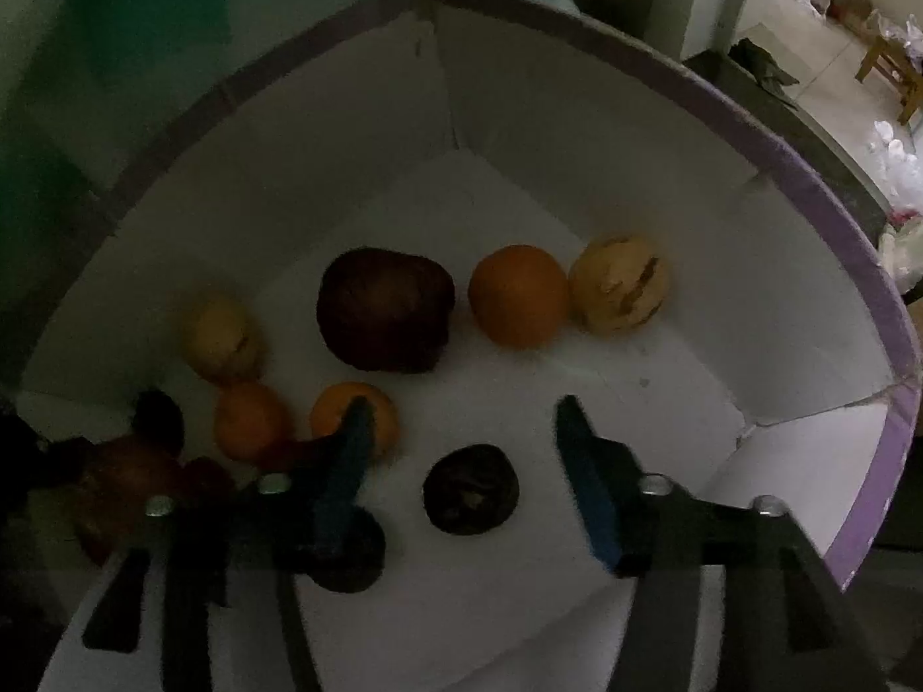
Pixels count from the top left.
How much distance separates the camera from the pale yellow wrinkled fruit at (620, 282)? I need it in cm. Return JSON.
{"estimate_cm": 15.3}
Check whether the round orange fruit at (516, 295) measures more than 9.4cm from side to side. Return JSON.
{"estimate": false}
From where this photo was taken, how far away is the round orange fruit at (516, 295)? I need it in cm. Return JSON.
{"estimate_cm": 15.1}
